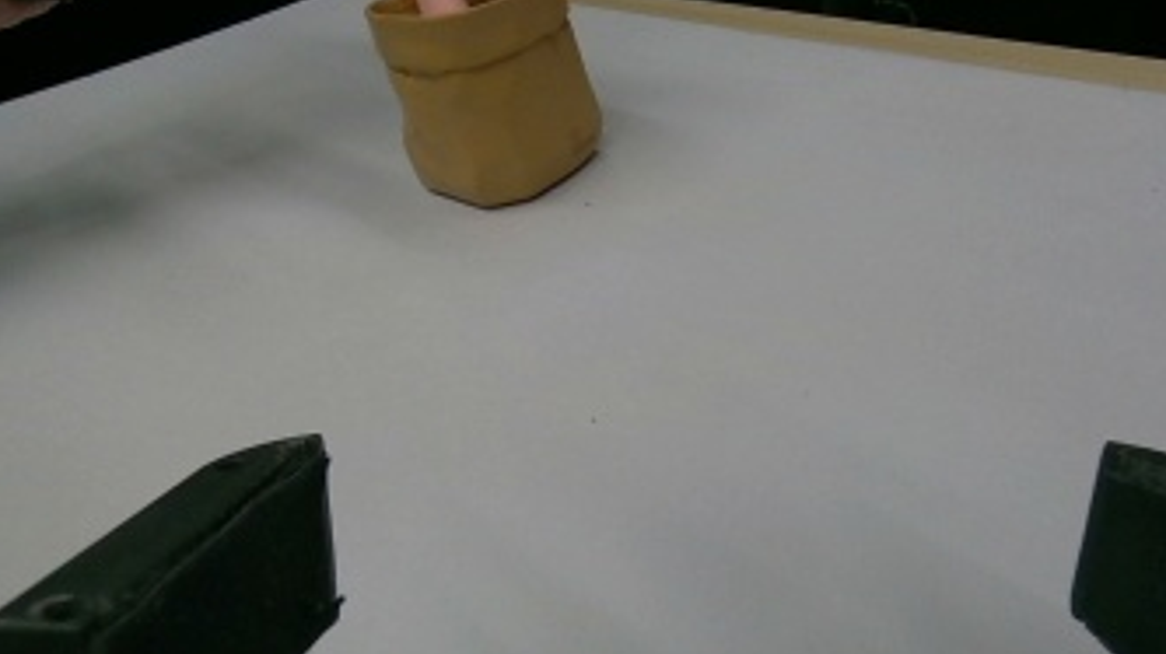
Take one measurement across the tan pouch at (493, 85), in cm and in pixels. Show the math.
Real size ≈ 7.3 cm
Edge pixels: (403, 113), (577, 60)
Size in the image = √((577 - 403)² + (113 - 60)²) = 182 px
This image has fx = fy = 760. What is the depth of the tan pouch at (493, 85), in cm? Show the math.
Distance from the camera = focal length · real size / size in the image = 760 · 7.3 / 182 = 30.5 cm
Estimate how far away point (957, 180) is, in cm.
28.2
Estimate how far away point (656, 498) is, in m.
0.192
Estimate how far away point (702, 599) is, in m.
0.169
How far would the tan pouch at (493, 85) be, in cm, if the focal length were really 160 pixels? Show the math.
Distance from the camera = focal length · real size / size in the image = 160 · 7.3 / 182 = 6.4 cm
